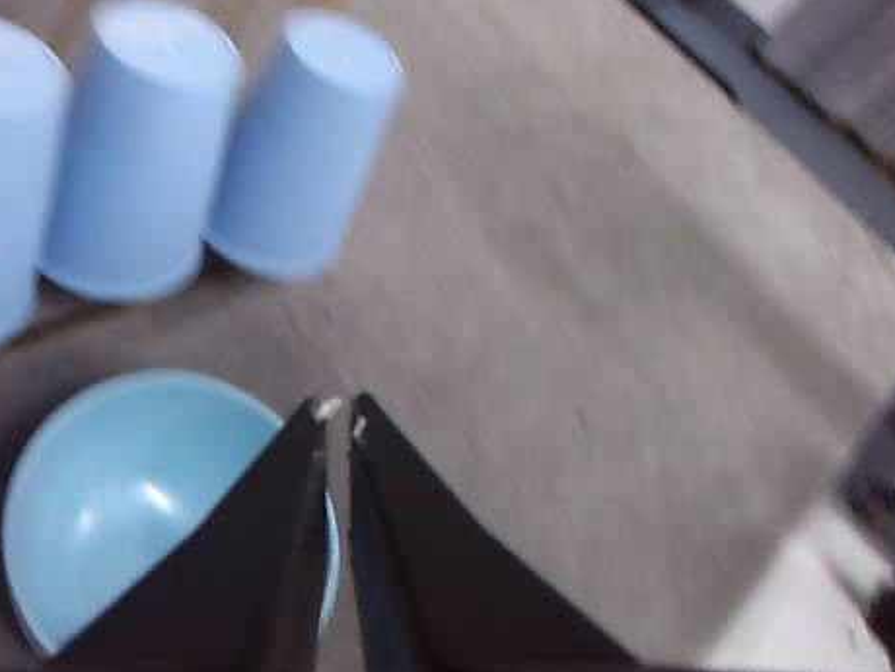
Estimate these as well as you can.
In this image, the depth of the bowl at column 137, row 495 is roughly 14.1 inches.
In my own camera frame, to point at the bowl at column 137, row 495 I have to go down.
For the fingers to line up with the bowl at column 137, row 495, the hand should shift 3.2 inches to the left.
